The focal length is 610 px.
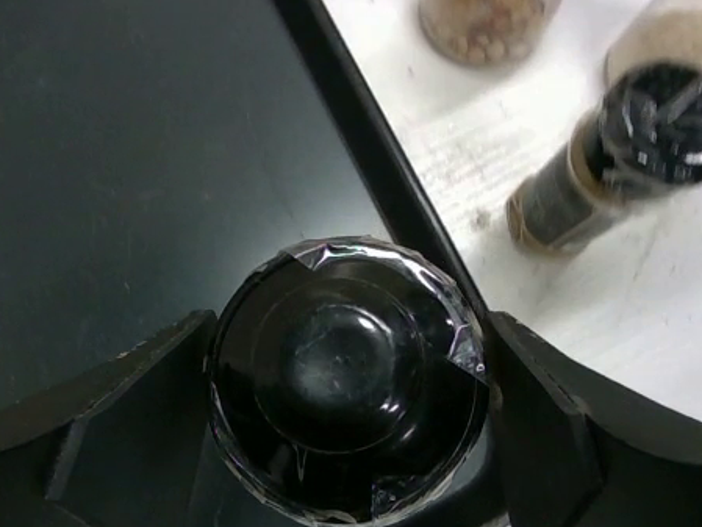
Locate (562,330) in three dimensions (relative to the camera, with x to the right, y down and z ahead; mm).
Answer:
(93, 30, 267)

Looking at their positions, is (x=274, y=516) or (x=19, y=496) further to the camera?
(x=274, y=516)

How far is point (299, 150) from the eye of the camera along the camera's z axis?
10.89 inches

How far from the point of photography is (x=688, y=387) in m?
0.265

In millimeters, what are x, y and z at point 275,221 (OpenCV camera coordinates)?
(-33, -19, 269)

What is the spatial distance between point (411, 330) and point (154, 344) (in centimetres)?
5.0

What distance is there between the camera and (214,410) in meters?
0.121

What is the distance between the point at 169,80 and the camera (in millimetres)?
280

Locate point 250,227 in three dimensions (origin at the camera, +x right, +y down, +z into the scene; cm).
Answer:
(-4.3, -1.6, 26.8)

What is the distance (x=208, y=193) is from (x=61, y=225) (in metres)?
0.063

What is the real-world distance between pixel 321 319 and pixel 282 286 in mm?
12

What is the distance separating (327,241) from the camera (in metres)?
0.125

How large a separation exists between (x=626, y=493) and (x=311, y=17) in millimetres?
251

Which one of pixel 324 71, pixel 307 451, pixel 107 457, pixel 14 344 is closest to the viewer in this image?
pixel 107 457

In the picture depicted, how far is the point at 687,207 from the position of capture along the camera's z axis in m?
0.284

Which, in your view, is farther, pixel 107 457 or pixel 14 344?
pixel 14 344

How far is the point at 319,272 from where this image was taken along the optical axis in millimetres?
120

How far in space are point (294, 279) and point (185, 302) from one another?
15.0 cm

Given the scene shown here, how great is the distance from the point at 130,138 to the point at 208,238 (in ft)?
0.192

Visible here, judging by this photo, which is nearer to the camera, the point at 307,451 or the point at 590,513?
the point at 590,513

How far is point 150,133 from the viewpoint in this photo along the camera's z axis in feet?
0.899

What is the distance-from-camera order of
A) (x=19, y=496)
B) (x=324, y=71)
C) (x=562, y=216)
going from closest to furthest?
(x=19, y=496)
(x=562, y=216)
(x=324, y=71)

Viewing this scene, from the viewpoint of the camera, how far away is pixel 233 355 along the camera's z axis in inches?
4.74
